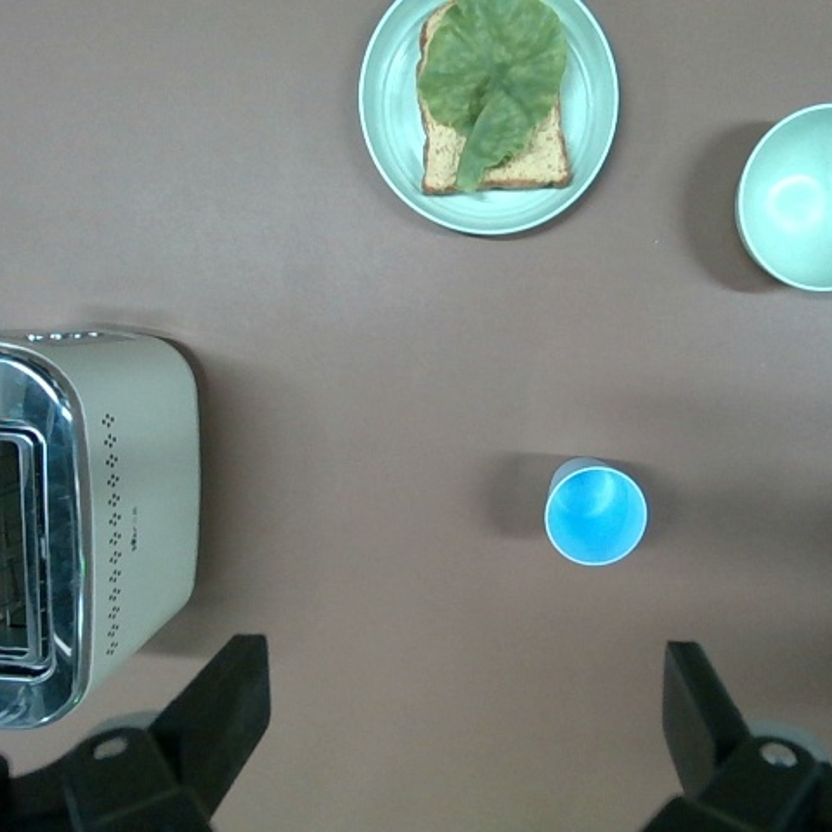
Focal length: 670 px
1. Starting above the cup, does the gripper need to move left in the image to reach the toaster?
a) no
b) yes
b)
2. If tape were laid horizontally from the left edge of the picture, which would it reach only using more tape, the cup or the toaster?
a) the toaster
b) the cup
b)
